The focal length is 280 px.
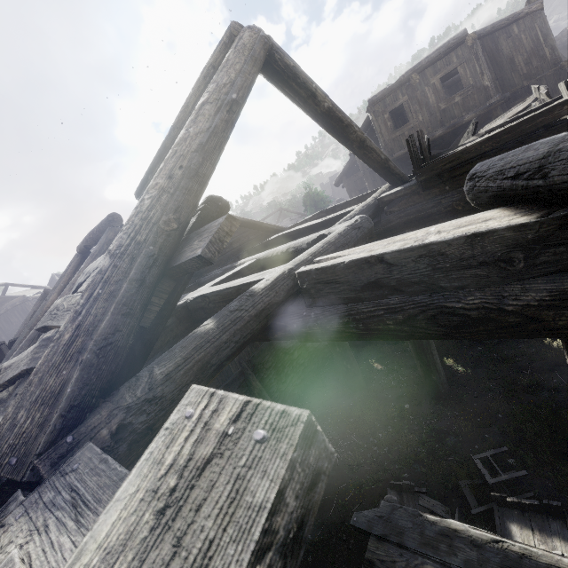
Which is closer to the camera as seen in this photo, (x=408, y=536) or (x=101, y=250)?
(x=408, y=536)

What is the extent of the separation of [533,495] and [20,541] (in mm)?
7058

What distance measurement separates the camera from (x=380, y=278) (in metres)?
2.43

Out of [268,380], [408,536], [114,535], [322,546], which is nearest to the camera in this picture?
[114,535]

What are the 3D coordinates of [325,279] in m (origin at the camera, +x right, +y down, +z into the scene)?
(0.40, -0.05, 2.75)

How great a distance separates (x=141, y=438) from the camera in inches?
68.2

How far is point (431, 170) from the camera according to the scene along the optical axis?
517cm

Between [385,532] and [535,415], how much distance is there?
4604 mm

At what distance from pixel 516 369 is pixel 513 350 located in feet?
3.42

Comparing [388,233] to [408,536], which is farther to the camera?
[388,233]

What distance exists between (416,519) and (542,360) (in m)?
6.90

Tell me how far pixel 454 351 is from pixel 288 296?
8253 mm

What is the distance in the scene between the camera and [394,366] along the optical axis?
31.2 feet

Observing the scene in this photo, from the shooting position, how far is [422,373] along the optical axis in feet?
24.8

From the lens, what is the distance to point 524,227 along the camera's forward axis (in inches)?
68.6

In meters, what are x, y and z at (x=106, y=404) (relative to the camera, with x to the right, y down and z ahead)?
(-1.08, 0.73, 1.72)

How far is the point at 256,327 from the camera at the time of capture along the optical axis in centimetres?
261

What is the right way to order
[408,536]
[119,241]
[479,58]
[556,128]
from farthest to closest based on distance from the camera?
[479,58], [556,128], [408,536], [119,241]

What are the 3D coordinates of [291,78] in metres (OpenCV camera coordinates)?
(0.12, -3.16, 4.36)

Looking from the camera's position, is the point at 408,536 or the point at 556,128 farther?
the point at 556,128

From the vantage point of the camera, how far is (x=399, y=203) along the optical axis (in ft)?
19.2

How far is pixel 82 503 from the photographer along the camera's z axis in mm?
1035

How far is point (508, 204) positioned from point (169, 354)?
2720 mm
